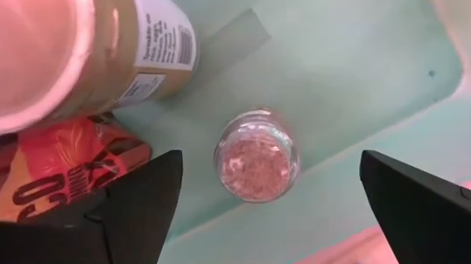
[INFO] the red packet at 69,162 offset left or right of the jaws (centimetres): left by 8.7
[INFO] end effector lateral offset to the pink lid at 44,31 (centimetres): left by 5.7
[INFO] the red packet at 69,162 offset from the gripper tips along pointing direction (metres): 0.010
